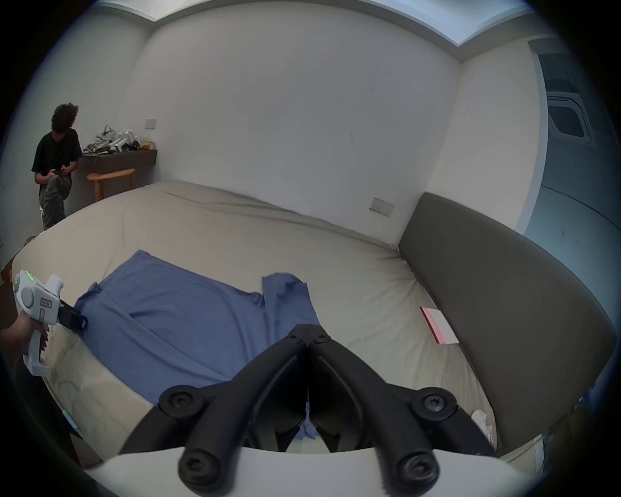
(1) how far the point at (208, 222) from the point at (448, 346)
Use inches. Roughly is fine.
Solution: ~47 in
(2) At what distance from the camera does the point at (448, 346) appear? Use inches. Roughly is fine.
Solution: The camera is 20 in from the point at (448, 346).
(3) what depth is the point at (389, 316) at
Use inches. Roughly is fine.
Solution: It's about 24 in away.
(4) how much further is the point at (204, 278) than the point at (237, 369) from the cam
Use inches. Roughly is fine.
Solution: The point at (204, 278) is 7 in farther back.
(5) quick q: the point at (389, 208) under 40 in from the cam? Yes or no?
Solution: No
